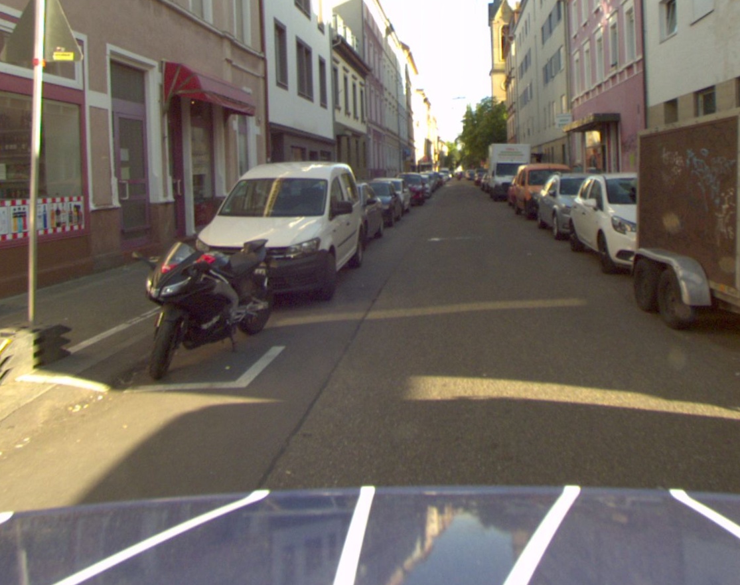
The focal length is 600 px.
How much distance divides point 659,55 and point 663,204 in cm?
1381

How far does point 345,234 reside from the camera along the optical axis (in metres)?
8.94

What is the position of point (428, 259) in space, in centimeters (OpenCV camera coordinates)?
(119, -70, 1247)

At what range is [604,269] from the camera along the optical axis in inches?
357

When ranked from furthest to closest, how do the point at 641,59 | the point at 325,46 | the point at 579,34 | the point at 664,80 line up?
the point at 579,34, the point at 325,46, the point at 641,59, the point at 664,80

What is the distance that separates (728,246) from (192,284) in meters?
4.46

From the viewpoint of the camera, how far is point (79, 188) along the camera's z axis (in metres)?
9.15

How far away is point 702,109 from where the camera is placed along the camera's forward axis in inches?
593

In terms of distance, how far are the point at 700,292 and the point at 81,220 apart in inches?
330

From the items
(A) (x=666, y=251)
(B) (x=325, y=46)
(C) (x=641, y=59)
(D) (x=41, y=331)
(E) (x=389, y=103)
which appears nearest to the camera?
(A) (x=666, y=251)

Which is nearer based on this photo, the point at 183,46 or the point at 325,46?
the point at 183,46

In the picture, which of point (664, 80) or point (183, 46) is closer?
point (183, 46)

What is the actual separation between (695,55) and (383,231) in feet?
30.2

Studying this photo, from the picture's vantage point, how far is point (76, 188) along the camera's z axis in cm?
918

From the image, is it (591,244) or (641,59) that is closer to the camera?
(591,244)

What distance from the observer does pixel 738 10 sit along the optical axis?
12.2m

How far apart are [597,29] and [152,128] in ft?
66.7

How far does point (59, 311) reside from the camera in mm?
7882

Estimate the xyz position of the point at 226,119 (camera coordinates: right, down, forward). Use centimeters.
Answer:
(-362, -433, 1465)

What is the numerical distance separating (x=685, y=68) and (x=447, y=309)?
12295 mm

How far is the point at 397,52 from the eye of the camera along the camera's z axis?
183 ft

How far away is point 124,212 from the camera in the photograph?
1136cm

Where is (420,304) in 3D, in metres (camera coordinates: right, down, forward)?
(0.67, 0.13, 8.33)
